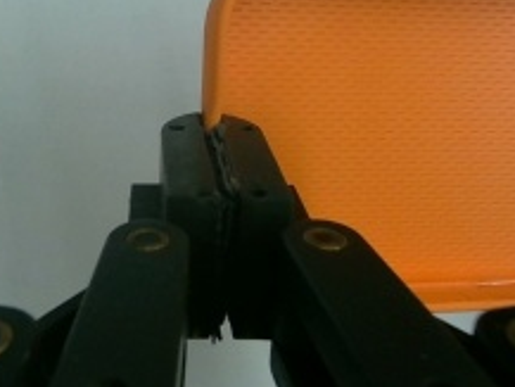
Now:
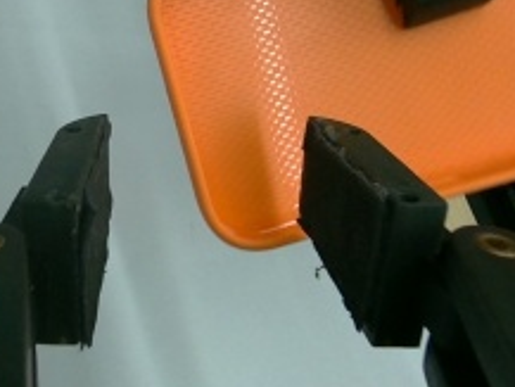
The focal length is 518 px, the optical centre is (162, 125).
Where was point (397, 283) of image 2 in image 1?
on the gripper
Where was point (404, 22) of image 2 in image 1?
moved
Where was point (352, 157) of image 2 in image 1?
on the gripper
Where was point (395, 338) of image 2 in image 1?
on the gripper
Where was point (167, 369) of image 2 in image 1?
hidden
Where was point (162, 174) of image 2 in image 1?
out of view
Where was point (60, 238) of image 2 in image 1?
on the gripper
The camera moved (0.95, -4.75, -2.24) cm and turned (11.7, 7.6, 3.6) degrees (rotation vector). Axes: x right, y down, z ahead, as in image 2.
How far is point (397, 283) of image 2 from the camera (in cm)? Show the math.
Same point in image 1: it moves with the camera, so can't triangulate
Estimated depth: about 7.1 cm
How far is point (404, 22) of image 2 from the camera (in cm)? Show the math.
Same point in image 1: it moved, so can't triangulate
Estimated depth: about 13.0 cm
